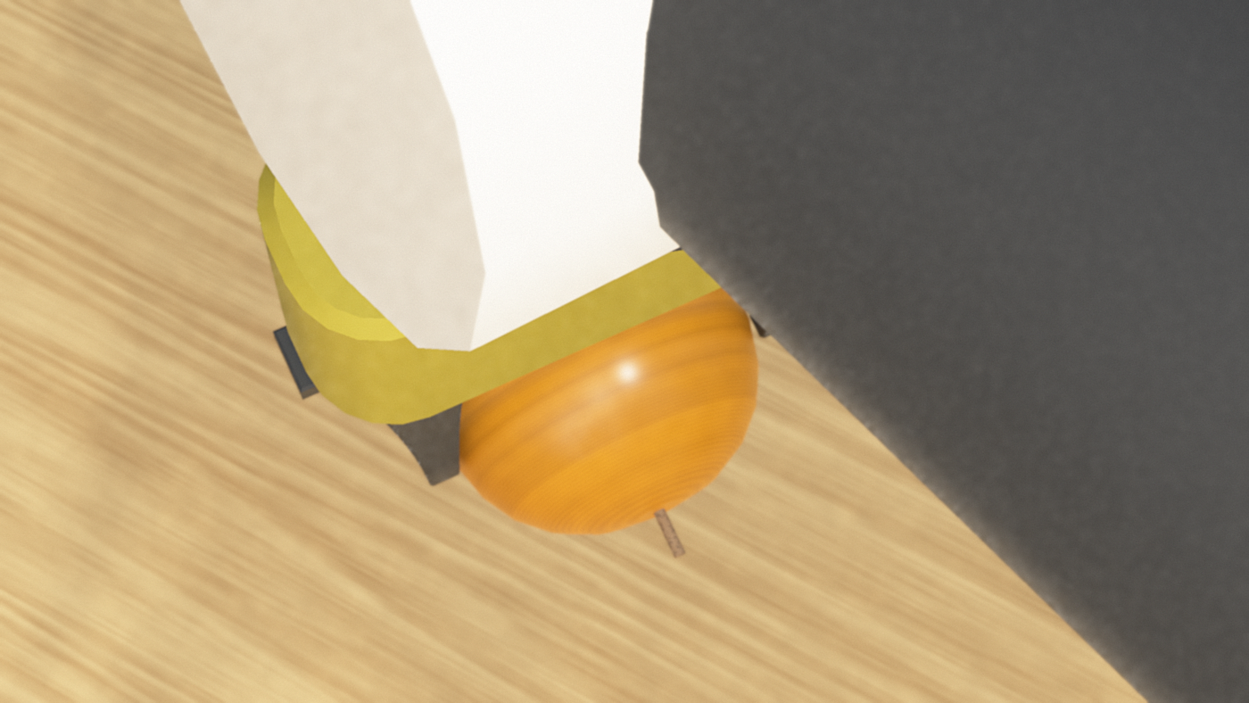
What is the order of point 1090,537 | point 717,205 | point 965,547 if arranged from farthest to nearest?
point 965,547, point 717,205, point 1090,537

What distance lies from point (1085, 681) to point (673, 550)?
0.186m

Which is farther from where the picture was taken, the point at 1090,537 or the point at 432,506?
the point at 432,506

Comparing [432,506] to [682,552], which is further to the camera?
[432,506]

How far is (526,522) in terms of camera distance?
69.9 cm

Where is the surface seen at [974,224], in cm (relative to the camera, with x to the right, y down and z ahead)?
(3.4, -1.2, 33.1)

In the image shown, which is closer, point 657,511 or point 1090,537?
point 1090,537

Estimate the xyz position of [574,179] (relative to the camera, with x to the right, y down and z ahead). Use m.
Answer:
(-0.005, -0.019, 0.368)

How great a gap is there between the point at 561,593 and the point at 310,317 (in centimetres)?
35.1

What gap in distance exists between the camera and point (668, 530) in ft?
2.281

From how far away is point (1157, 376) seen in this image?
317 millimetres

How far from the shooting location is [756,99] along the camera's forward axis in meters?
0.350

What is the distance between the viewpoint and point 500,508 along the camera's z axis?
2.288 ft

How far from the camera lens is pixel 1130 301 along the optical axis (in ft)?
1.046

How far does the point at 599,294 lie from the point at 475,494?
1.111 ft

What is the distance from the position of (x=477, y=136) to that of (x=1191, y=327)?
0.270 feet

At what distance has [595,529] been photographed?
2.281 feet

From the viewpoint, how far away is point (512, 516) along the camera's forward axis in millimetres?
697

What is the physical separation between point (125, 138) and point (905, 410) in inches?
24.31

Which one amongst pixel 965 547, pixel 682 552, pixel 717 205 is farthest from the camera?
pixel 965 547

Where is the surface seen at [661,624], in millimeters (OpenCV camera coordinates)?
(9, 68, 853)

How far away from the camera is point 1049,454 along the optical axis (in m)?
0.328
